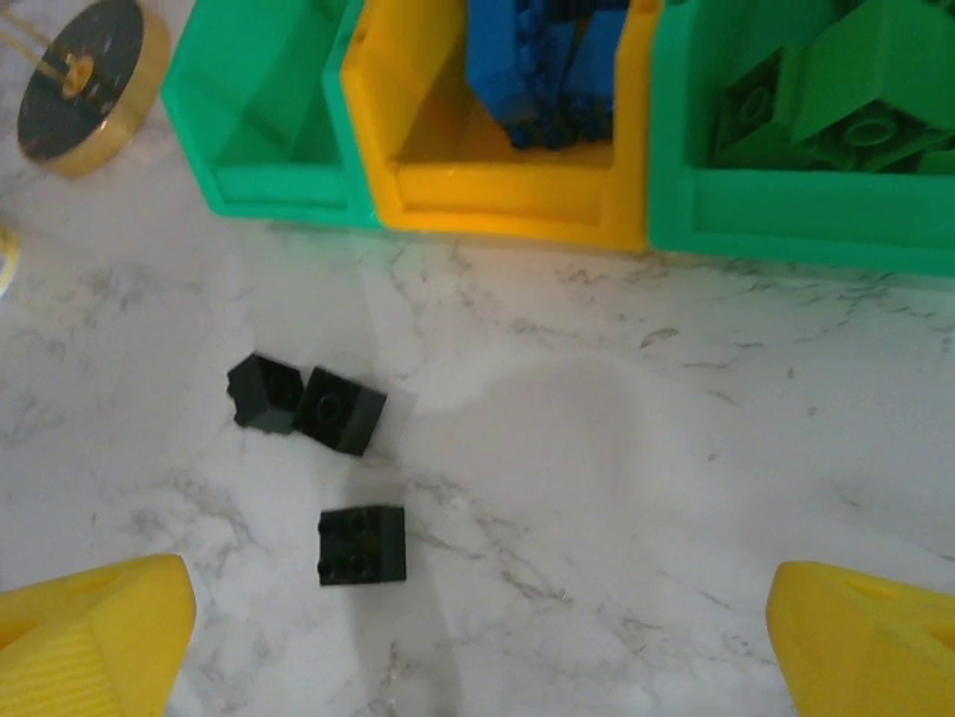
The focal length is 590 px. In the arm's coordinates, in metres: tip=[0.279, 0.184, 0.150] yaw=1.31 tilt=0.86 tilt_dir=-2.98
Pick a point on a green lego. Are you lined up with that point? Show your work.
Green lego: pixel (876, 105)
Spot straight below the gripper: (645, 578)
Gap right in the picture: about 0.090 m
Gap up in the picture: about 0.138 m
Picture right, in the arm's axes = (cos(yaw), sin(yaw)) = (cos(1.31), sin(1.31)) = (0.258, 0.966)
Picture up, in the arm's axes = (-sin(yaw), cos(yaw)) = (-0.966, 0.258)
Move = gap right * picture right + gap up * picture up = 0.090 * (0.258, 0.966) + 0.138 * (-0.966, 0.258) = (-0.110, 0.123) m
New position = tip + move = (0.279, 0.184) + (-0.110, 0.123) = (0.169, 0.307) m
Distance to move = sqrt((-0.110)^2 + 0.123^2) = 0.165 m
Lined up (within 0.02 m)? 0.165 >= 0.02, so no
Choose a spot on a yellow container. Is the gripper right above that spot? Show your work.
Yellow container: pixel (445, 171)
Spot straight below the gripper: (645, 578)
Gap right in the picture: about -0.056 m
Gap up in the picture: about 0.154 m
Picture right, in the arm's axes = (cos(yaw), sin(yaw)) = (cos(1.31), sin(1.31)) = (0.258, 0.966)
Picture up, in the arm's axes = (-sin(yaw), cos(yaw)) = (-0.966, 0.258)
Move = gap right * picture right + gap up * picture up = -0.056 * (0.258, 0.966) + 0.154 * (-0.966, 0.258) = (-0.163, -0.014) m
New position = tip + move = (0.279, 0.184) + (-0.163, -0.014) = (0.116, 0.170) m
Distance to move = sqrt((-0.163)^2 + (-0.014)^2) = 0.164 m
Lined up (within 0.02 m)? 0.164 >= 0.02, so no
